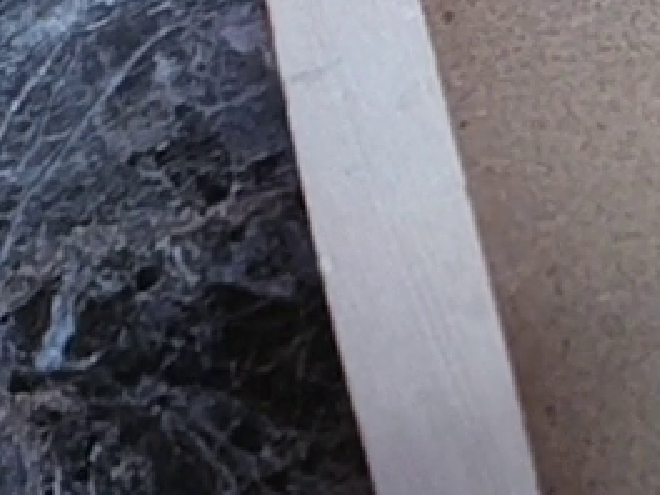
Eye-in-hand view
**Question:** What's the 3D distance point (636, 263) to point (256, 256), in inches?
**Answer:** 1.7

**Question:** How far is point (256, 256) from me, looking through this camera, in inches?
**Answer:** 4.0

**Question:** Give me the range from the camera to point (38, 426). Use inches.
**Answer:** 3.9

